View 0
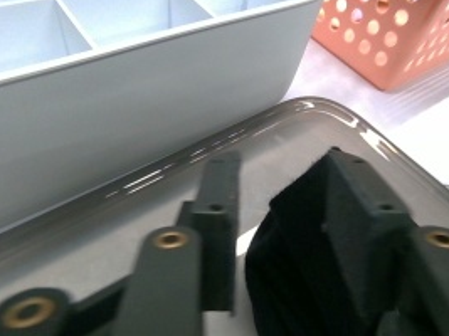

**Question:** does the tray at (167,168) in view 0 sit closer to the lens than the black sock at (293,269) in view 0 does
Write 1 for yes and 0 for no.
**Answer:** 0

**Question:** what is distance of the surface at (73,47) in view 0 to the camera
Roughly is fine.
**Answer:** 18 centimetres.

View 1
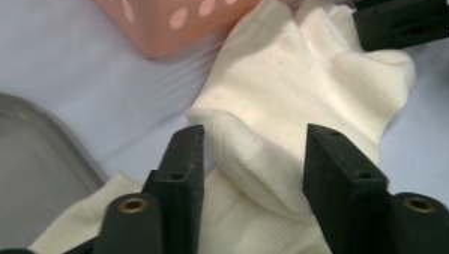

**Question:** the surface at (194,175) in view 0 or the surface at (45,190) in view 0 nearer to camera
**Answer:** The surface at (45,190) in view 0.

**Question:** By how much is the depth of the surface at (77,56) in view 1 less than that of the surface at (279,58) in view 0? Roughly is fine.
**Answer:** 4 centimetres.

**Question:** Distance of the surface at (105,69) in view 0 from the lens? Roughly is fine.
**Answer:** 12 centimetres.

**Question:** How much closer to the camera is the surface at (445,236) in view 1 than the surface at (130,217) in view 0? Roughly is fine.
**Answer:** 11 centimetres.

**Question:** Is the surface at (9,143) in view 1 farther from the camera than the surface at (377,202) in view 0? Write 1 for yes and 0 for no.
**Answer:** 1

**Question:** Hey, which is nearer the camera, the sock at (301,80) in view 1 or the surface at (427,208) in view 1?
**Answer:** The surface at (427,208) in view 1.

